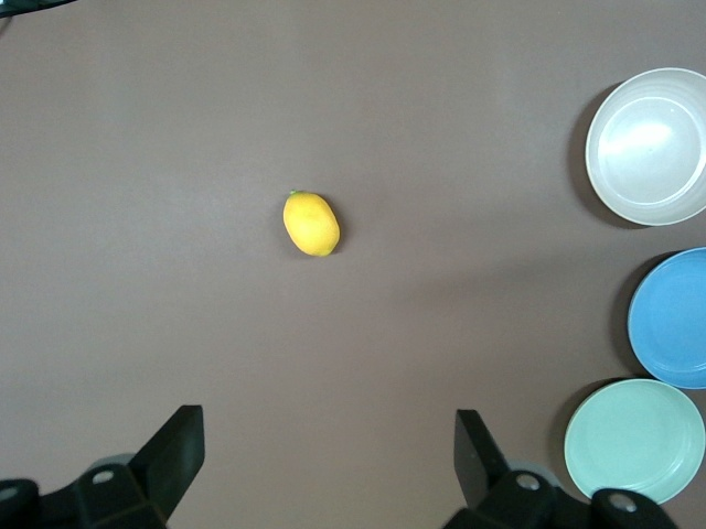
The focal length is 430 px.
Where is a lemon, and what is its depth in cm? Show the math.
Position in the image: (310, 219)
Endpoints: (294, 191), (326, 255)
Apparent size = sqrt((326 - 294)^2 + (255 - 191)^2) = 72 px
True size ≈ 9.2 cm
Distance = focal length * true size / apparent size = 430 * 9.2 / 72 = 54.9 cm
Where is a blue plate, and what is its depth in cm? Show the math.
Position in the image: (667, 308)
Endpoints: (666, 259), (666, 381)
Apparent size = 381 - 259 = 122 px
True size ≈ 17.2 cm
Distance = focal length * true size / apparent size = 430 * 17.2 / 122 = 60.6 cm
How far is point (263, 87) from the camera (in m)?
0.562
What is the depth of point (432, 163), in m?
0.574
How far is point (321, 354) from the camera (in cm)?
60.6
